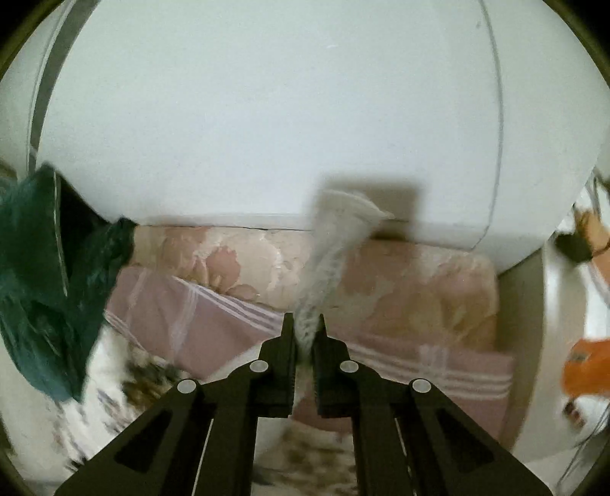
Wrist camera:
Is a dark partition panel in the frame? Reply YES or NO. NO
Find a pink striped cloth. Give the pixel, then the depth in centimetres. (214, 317), 18.1 cm
